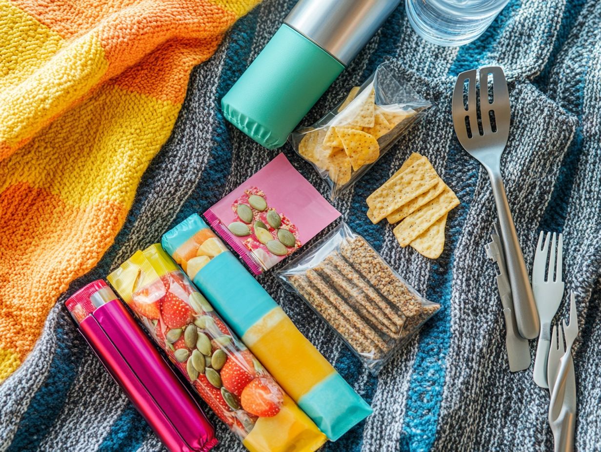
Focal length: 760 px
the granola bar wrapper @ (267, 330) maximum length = 20.8 cm
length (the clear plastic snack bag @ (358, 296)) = 11.0 cm
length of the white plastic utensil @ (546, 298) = 12.5 cm
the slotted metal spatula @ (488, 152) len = 22.5 cm
